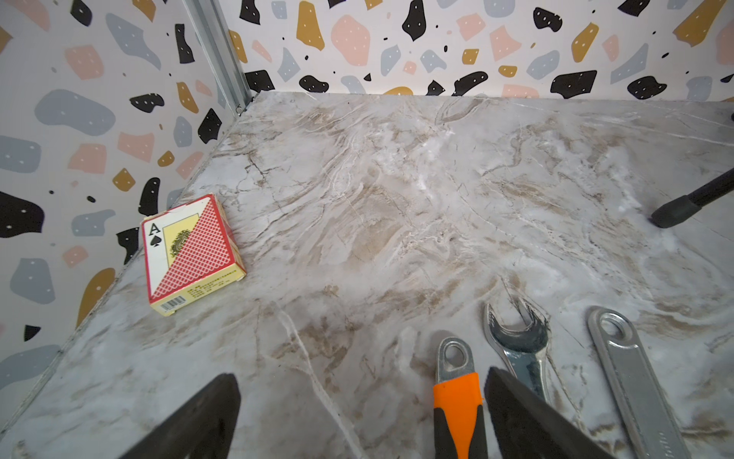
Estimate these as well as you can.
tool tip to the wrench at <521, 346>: 5.2 inches.
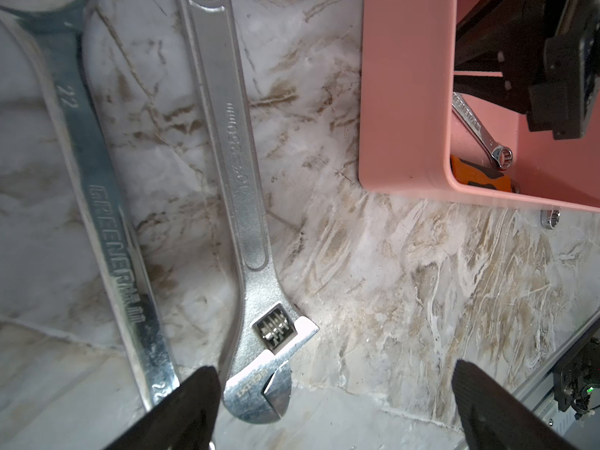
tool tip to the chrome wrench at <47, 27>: 7.0 inches.
